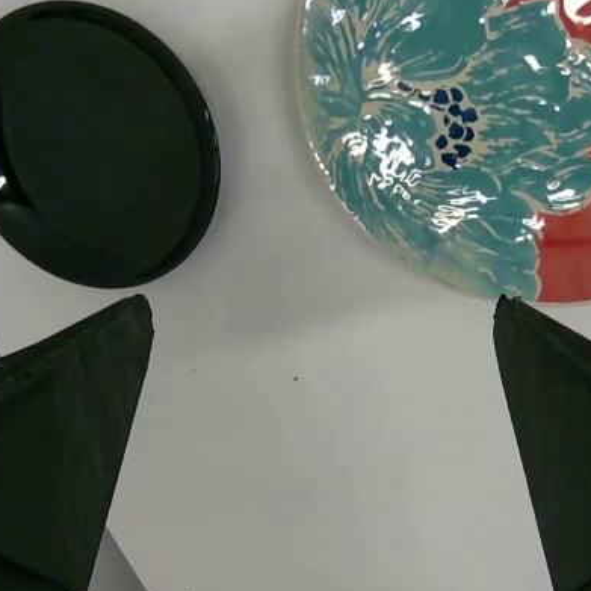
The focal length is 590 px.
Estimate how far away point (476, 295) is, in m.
0.282
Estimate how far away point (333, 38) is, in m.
0.264
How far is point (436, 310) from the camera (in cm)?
31.6
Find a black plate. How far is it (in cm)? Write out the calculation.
Position in the image: (88, 141)
Opposite edges: (3, 18), (170, 268)
Apparent size = sqrt((170 - 3)^2 + (268 - 18)^2) = 301 px
Actual size: about 14.8 cm
Distance from the camera = focal length * actual size / apparent size = 590 * 14.8 / 301 = 29.0 cm
